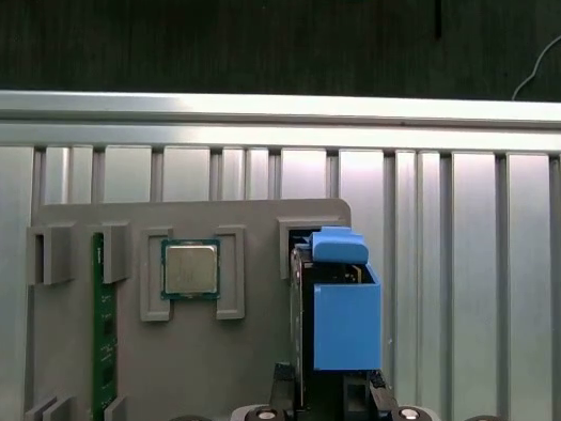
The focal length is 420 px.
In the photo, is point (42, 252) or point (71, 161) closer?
point (42, 252)

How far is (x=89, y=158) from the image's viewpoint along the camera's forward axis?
0.289 m

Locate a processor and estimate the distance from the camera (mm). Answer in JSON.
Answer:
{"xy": [189, 268], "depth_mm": 266}

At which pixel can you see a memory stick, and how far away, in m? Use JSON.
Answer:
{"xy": [97, 337], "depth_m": 0.257}

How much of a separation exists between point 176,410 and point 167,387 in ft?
0.054

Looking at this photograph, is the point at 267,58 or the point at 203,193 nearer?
the point at 203,193

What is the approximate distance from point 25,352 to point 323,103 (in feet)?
0.844

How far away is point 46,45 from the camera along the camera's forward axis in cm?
111.3

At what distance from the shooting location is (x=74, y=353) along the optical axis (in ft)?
0.914

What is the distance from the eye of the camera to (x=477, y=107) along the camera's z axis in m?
0.287

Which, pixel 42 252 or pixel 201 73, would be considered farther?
pixel 201 73

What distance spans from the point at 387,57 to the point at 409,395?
3.298 feet

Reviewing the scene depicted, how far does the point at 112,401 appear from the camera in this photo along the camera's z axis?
26.9 centimetres

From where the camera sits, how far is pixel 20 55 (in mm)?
1114

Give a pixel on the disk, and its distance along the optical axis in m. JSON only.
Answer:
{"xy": [337, 314], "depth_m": 0.126}

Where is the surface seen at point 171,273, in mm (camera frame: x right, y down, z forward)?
(-67, 39, 267)

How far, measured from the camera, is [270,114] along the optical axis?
288mm

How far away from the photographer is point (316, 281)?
0.437ft

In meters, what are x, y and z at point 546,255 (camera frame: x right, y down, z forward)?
(0.186, 0.032, 0.284)

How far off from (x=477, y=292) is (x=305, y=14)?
1015 millimetres
